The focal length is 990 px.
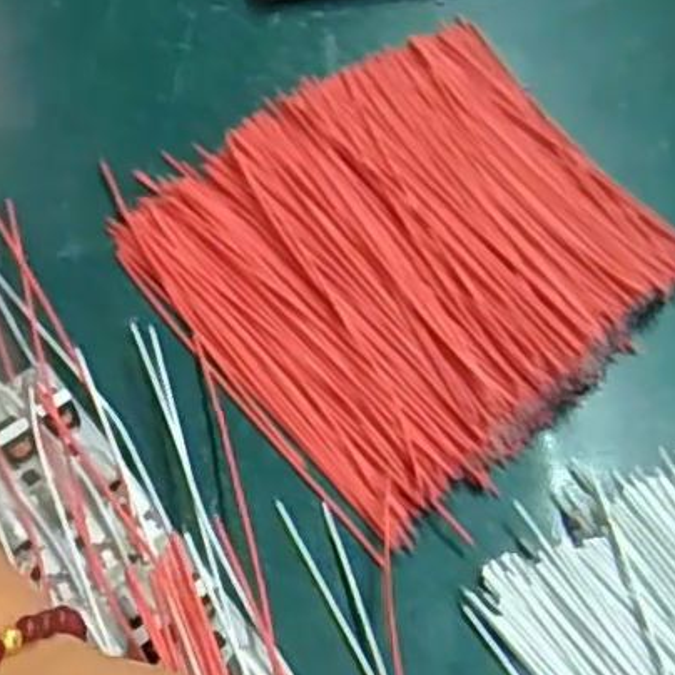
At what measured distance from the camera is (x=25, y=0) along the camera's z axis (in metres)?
0.420

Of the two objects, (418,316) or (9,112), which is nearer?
(418,316)

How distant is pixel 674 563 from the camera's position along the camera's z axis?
10.81 inches

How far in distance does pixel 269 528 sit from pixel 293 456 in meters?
0.025

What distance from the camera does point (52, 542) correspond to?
28.7 centimetres

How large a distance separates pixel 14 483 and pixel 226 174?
5.17 inches

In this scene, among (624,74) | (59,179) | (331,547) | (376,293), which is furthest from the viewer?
(624,74)

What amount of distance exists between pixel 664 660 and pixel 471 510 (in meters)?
0.068

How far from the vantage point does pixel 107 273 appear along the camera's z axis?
343 millimetres

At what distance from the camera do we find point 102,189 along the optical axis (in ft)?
1.194

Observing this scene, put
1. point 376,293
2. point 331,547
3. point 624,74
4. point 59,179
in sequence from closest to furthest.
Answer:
point 331,547 < point 376,293 < point 59,179 < point 624,74

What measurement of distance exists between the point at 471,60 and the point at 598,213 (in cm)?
8.5

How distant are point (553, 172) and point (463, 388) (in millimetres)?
98

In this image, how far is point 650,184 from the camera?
1.230 feet

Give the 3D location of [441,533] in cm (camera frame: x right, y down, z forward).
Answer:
(3.1, 5.9, 29.6)

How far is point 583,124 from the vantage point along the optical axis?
1.295 feet

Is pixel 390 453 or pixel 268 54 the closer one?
pixel 390 453

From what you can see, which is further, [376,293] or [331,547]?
[376,293]

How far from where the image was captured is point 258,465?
0.307 meters

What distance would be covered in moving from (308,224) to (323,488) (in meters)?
0.093

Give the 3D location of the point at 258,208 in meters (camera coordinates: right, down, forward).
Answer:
(-0.028, -0.045, 0.344)

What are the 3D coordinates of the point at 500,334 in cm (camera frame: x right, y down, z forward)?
(5.1, -0.1, 31.2)

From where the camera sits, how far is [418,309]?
320 millimetres
